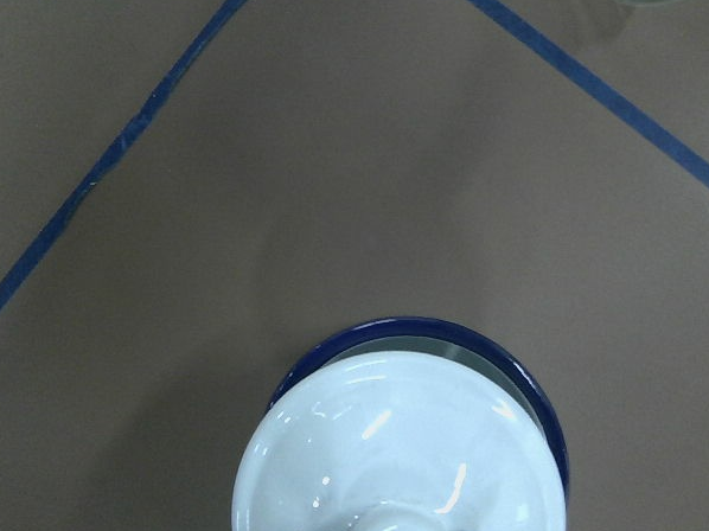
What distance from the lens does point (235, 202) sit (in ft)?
0.968

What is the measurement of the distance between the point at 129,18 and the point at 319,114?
117mm

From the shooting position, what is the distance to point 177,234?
296 mm

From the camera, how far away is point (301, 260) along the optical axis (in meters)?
0.292

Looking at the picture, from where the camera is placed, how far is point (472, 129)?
28.8 cm

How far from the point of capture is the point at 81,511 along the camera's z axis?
29.6cm

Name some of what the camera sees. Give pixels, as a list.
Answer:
- lid (403, 459)

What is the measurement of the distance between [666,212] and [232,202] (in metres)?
0.225

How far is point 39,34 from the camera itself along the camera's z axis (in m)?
0.305

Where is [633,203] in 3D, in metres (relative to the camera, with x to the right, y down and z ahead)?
(0.144, -0.032, 0.282)

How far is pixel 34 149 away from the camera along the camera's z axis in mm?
303

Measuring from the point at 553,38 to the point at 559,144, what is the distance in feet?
0.182

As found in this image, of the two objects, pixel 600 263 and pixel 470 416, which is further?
pixel 600 263

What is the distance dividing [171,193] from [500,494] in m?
0.223

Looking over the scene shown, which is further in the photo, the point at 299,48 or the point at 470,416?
the point at 299,48

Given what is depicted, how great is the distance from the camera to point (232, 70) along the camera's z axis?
0.975ft

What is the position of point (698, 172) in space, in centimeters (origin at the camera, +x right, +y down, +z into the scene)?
(17.7, -4.8, 28.1)

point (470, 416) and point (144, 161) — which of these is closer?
point (470, 416)
